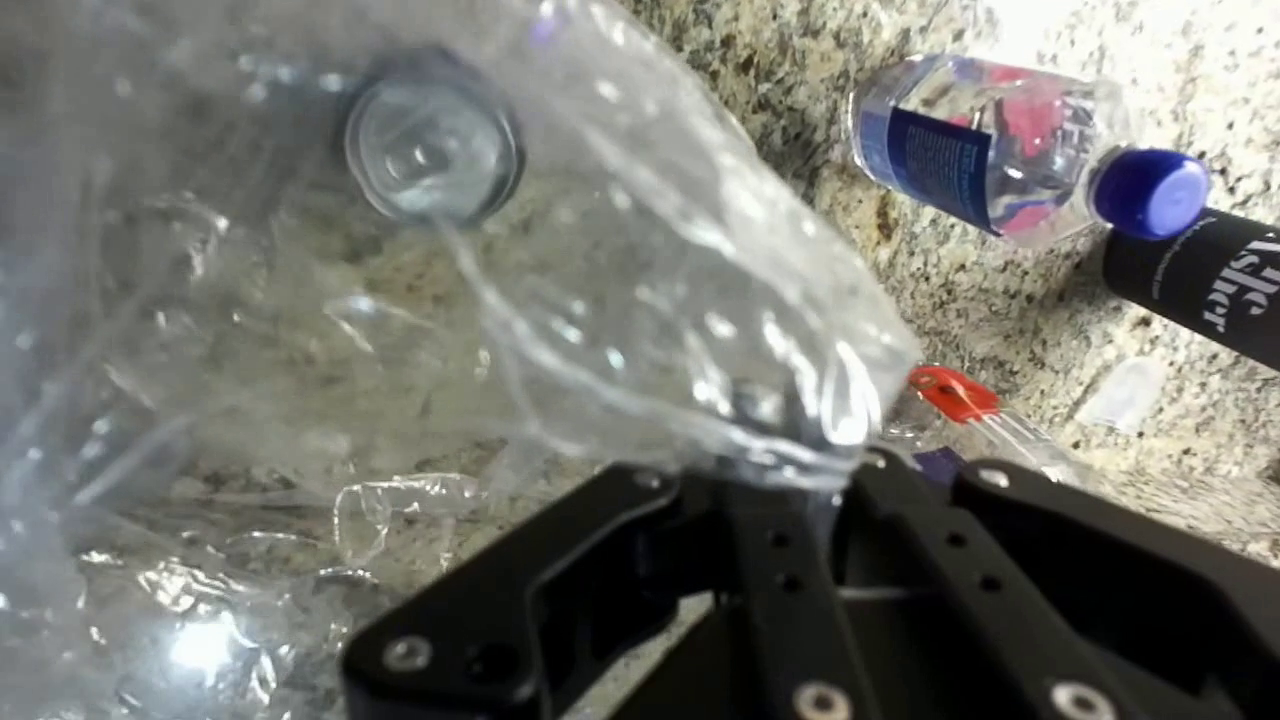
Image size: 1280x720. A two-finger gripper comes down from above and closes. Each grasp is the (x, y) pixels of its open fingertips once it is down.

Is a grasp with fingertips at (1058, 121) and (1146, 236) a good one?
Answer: Yes

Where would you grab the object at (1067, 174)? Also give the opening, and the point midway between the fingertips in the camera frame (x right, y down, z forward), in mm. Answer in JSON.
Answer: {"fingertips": [[1041, 264], [1169, 85]], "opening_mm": 73, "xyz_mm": [171, -68, 274]}

